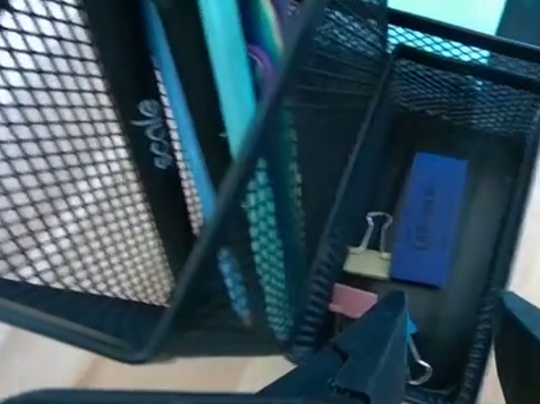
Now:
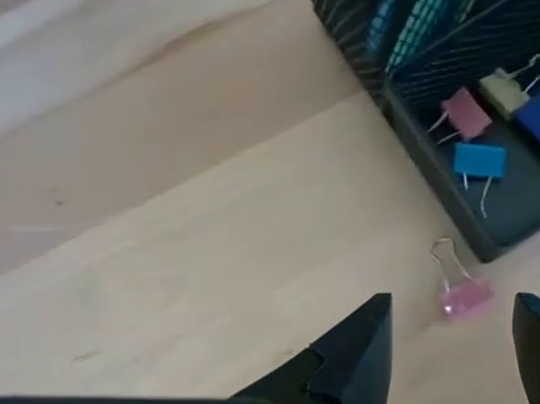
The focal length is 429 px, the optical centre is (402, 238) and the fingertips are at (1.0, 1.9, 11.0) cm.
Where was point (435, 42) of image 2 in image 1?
[300, 283]
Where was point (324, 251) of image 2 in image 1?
out of view
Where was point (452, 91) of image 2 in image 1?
[330, 294]
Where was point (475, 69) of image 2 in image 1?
[335, 264]
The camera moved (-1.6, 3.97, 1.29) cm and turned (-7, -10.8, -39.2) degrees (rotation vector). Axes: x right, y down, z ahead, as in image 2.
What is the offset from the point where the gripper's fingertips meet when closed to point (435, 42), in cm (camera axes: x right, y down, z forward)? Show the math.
Match in image 1: (300, 283)
Lens distortion: small
With the camera's turn undone = (300, 283) rotated by (7, 10.8, 39.2) degrees = (388, 187)
Disparity in y = 187 - 42 = 145 px
Pixels from centre = 187 - 238 = -51 px
Depth = (focal length · move down - pixels from centre · move ahead) / disparity = (429 · 3.97 - (-51) · 1.29) / 145 = (1703.13 - (-65.79)) / 145 = 1768.92 / 145 = 12.2 cm
Right of the camera = (x - centre x) · depth / focal length = (435 - 402) · 12.2 / 429 = 0.9 cm
Down from the camera = (y - centre y) · depth / focal length = (42 - 238) · 12.2 / 429 = -5.6 cm
From the fingertips = (right, down, depth) - fingertips = (0.9, -5.6, 12.2) - (1.0, 1.9, 11.0) = (-0.1, -7.5, 1.2) cm
Would closing now pinch that exact spot? no
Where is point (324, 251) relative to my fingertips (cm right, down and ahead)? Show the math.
Match in image 1: out of view, so can't triangulate
Estimated depth ≈ 14.3 cm
Right of the camera = (x - centre x) · depth / focal length = (324 - 402) · 14.3 / 429 = -2.6 cm
Down from the camera = (y - centre y) · depth / focal length = (251 - 238) · 14.3 / 429 = 0.4 cm
From the fingertips = (right, down, depth) - fingertips = (-2.6, 0.4, 14.3) - (1.0, 1.9, 11.0) = (-3.6, -1.5, 3.3) cm
Would closing now pinch that exact spot? no
